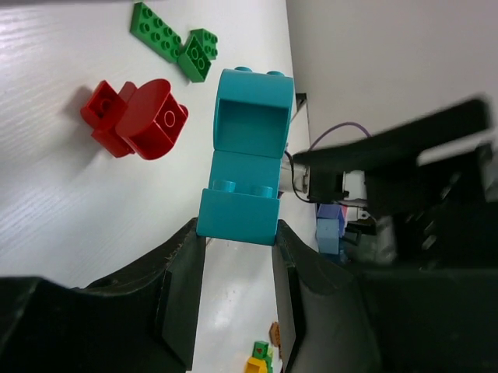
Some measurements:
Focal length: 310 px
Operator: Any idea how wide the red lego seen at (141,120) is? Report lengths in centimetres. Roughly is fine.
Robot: 9 centimetres
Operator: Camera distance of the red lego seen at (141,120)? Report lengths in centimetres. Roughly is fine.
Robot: 24 centimetres
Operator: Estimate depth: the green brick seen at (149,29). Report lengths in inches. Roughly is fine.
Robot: 12 inches
